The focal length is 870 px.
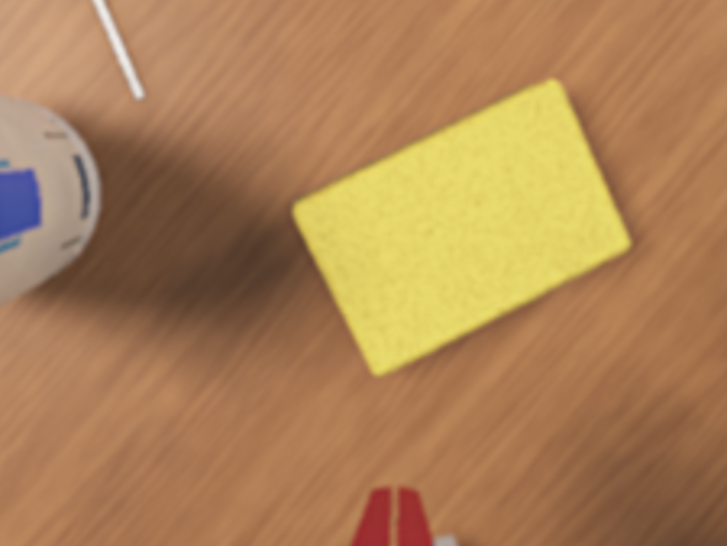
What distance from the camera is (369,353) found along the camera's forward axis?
278 mm

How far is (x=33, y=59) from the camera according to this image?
0.918ft

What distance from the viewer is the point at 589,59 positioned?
0.976ft

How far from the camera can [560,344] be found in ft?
1.02

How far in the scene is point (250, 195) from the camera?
0.962 feet

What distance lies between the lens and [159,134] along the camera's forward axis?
11.31 inches

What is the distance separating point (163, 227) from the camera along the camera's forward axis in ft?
0.96

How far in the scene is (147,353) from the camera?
11.72 inches
